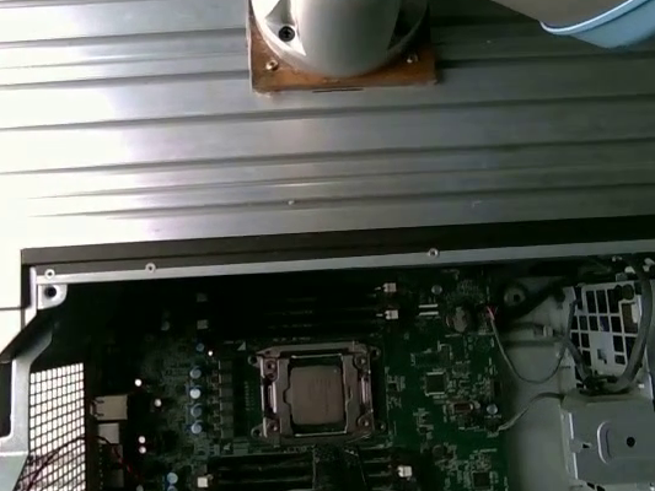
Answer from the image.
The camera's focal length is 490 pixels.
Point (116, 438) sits 33.3 centimetres from the camera.
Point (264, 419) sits 36.1 centimetres from the camera.
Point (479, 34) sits 44.6 centimetres from the camera.
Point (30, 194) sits 40.7 centimetres from the camera.
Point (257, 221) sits 41.4 centimetres from the camera.
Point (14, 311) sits 22.7 centimetres from the camera.
